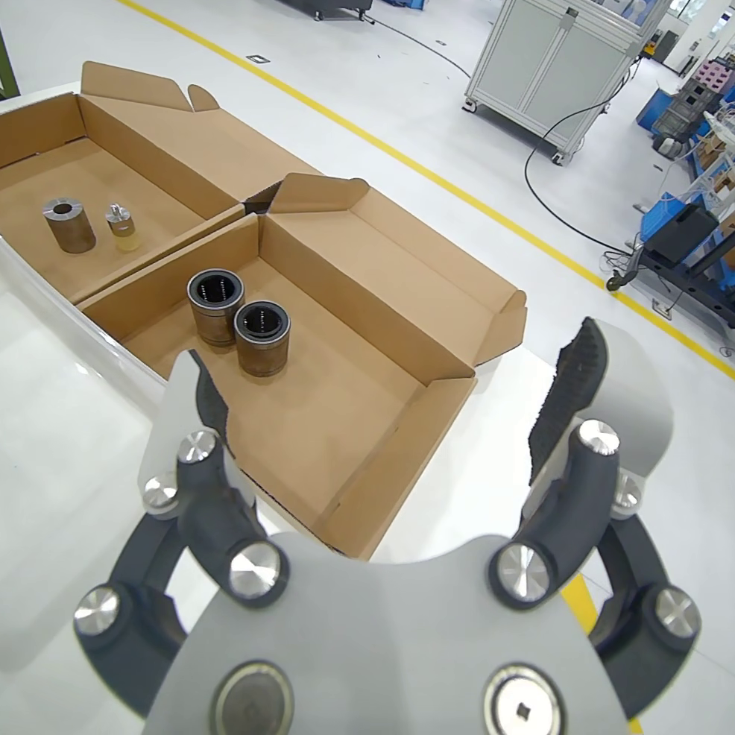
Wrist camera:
The cylinder width? No need to be exact.
About 4 cm, judging by the image.
Do you know how wide the bearings is? No need to be exact.
Around 5 cm, I'd say.
What would a ruler say the cylinder is, lengthwise? No need to be exact.
That's around 6 cm.
